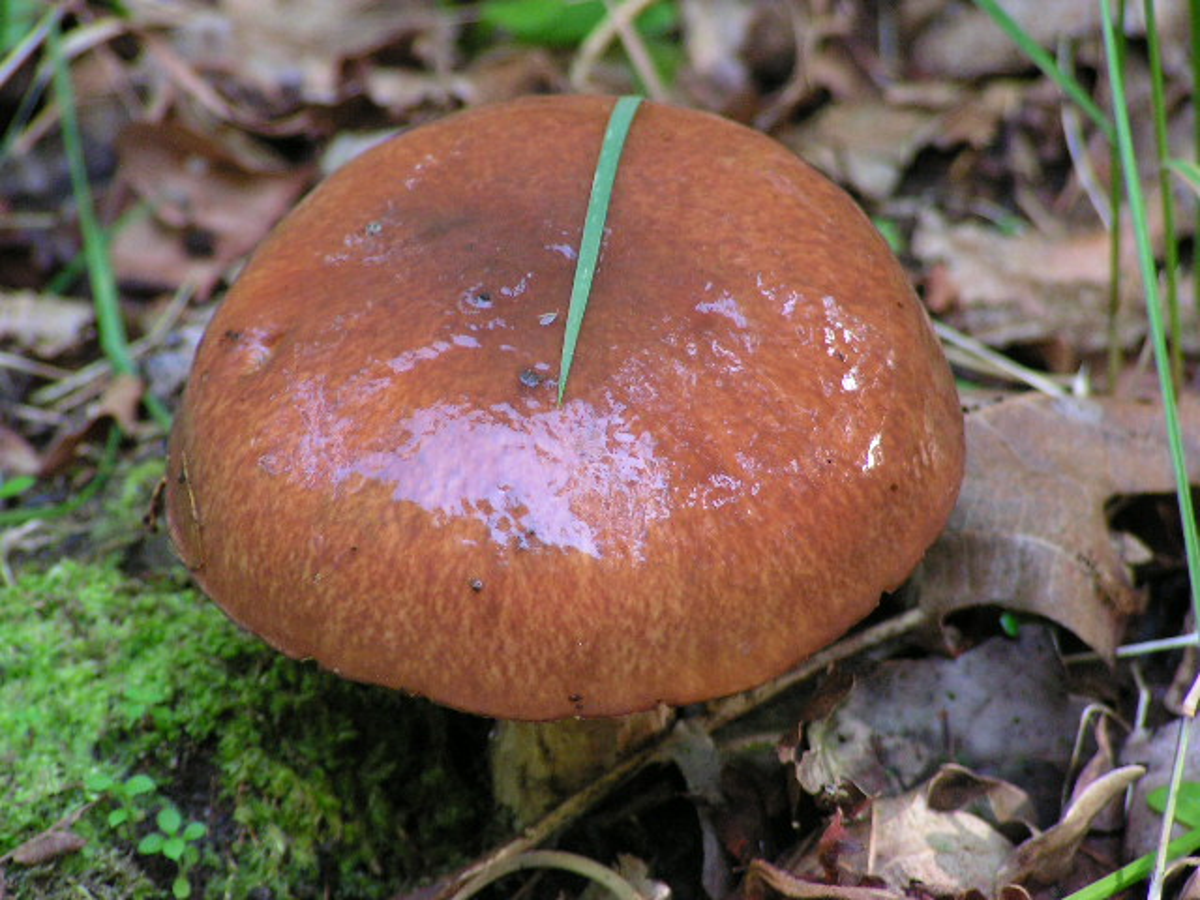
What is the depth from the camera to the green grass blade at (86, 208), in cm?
133.5
